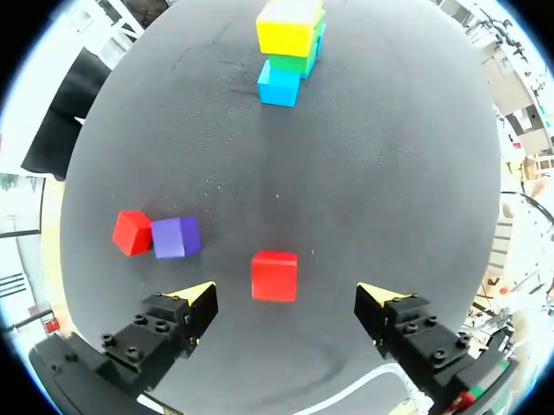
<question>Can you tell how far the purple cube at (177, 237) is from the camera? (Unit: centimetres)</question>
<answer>12.8 cm</answer>
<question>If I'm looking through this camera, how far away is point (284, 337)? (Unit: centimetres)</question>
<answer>15.3 cm</answer>
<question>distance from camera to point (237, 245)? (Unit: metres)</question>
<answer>0.156 m</answer>
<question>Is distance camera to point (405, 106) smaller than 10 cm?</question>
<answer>no</answer>
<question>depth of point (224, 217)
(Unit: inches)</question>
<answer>6.2 in</answer>
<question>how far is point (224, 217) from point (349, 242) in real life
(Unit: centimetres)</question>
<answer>10.7 cm</answer>
